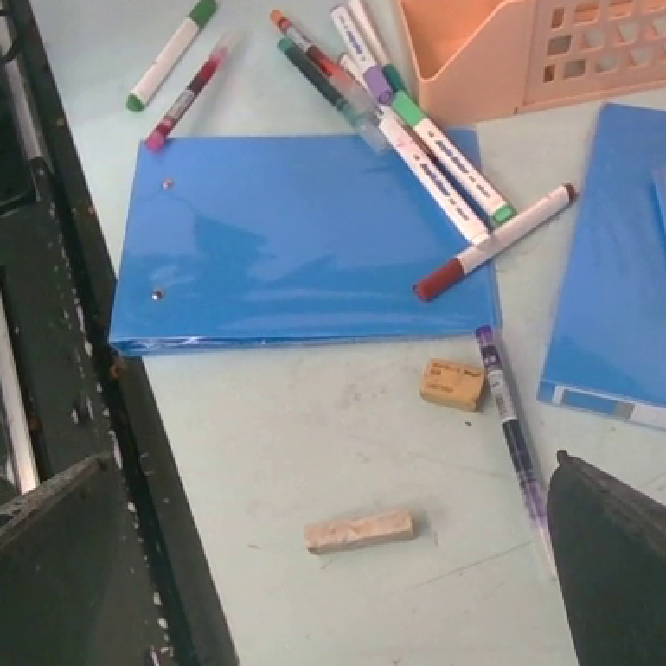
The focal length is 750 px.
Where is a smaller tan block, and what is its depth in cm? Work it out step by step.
Position in the image: (346, 535)
Opposite edges: (307, 541), (414, 523)
Apparent size = sqrt((414 - 307)^2 + (541 - 523)^2) = 109 px
Actual size ≈ 5.4 cm
Distance = focal length * actual size / apparent size = 750 * 5.4 / 109 = 37.2 cm
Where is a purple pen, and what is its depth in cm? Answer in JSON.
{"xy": [530, 483], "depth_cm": 38.1}
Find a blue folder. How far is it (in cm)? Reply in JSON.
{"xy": [289, 232], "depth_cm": 47.2}
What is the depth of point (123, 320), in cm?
44.2
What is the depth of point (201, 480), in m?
0.414
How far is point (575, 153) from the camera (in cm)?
48.3
